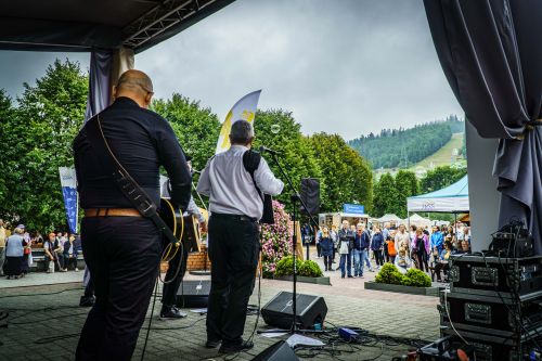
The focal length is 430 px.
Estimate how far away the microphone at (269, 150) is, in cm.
433.4
